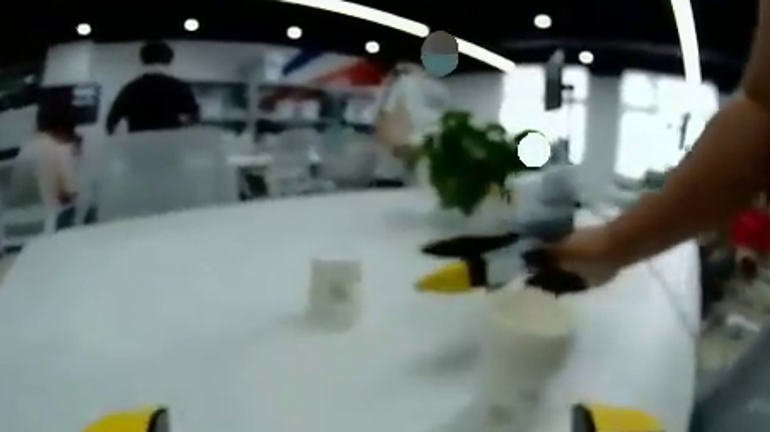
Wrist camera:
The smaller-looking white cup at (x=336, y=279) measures 6.1 centimeters across.
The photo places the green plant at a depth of 73.6 centimeters.
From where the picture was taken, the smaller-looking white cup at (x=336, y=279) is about 39.5 centimeters away.
